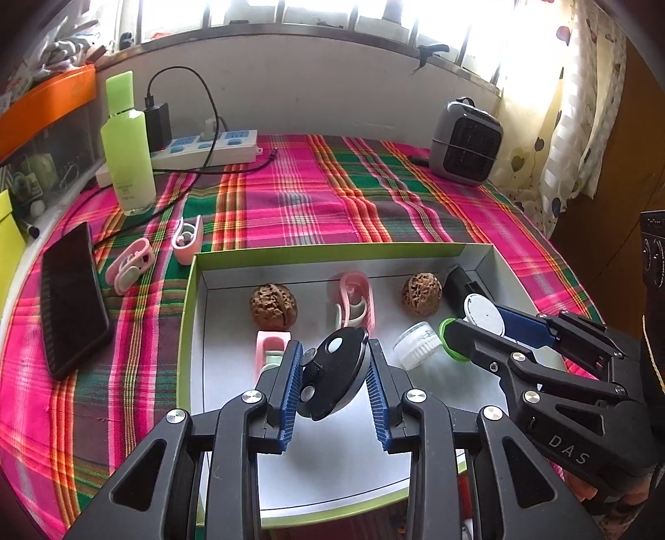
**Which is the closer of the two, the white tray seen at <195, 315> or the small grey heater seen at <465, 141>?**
white tray

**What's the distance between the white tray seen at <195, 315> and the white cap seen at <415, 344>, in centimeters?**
12.6

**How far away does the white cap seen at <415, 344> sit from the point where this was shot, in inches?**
5.4

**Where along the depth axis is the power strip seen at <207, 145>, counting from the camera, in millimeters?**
276

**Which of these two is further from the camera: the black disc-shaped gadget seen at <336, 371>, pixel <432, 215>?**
pixel <432, 215>

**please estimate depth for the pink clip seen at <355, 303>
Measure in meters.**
0.160

